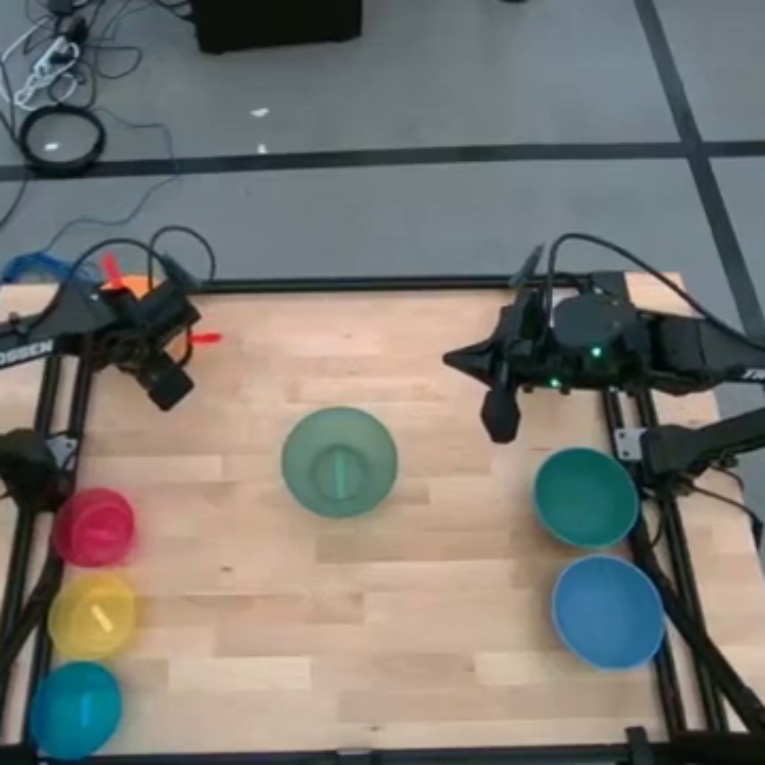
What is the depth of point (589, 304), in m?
0.646
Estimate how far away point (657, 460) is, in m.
0.911
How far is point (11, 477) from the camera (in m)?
0.893
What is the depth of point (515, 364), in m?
0.702
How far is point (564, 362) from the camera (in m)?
0.715
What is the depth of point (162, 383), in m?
0.961
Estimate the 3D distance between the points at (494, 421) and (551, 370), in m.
0.084
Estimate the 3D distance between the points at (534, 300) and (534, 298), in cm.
0.3
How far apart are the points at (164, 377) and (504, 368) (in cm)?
47.8
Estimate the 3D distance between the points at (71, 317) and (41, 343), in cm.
4.5
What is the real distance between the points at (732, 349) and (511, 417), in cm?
22.3
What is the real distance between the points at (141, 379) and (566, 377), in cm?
59.5
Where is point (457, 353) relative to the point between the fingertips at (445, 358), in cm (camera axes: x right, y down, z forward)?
1.3, -0.4, -1.5
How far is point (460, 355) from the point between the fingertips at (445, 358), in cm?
2.4
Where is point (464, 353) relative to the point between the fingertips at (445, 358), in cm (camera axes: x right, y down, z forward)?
2.0, -0.4, -1.8
